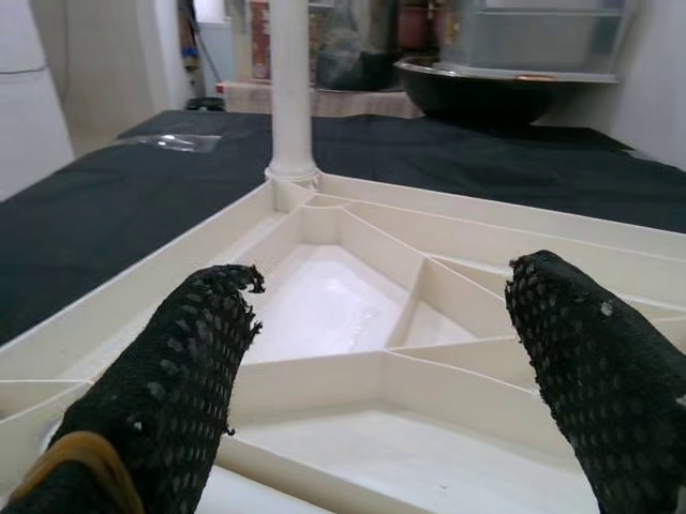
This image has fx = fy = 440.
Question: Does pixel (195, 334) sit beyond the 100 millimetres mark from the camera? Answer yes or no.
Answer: no

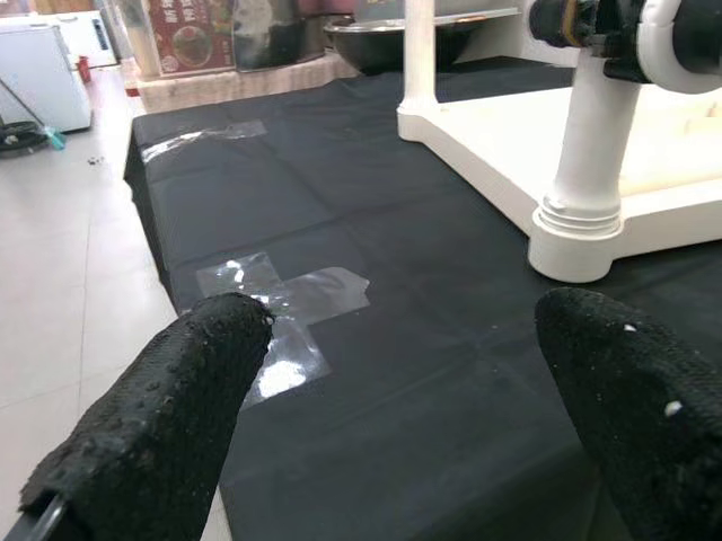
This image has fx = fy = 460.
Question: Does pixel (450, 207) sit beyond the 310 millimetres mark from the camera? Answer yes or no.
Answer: yes

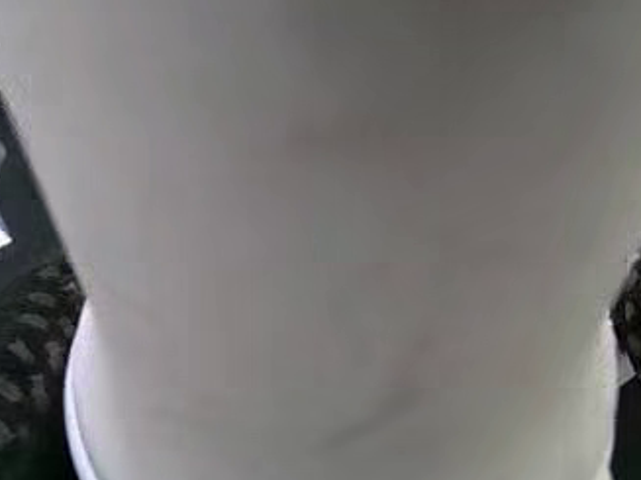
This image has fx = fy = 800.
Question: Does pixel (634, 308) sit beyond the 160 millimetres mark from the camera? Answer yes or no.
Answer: no

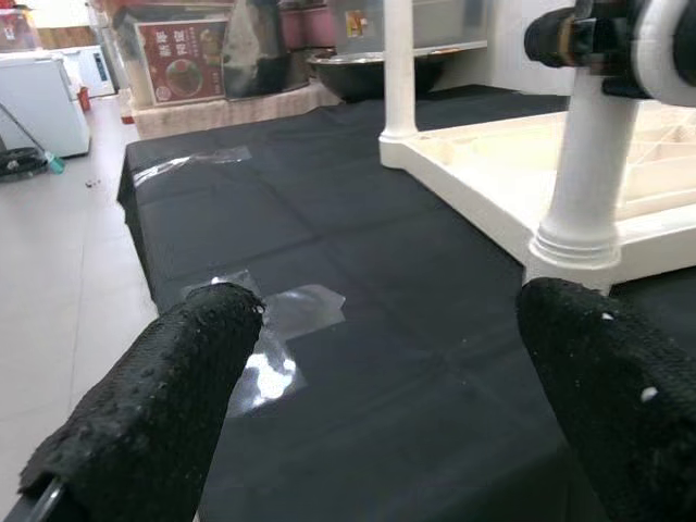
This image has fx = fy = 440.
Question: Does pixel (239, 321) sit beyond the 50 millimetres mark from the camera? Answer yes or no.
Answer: yes

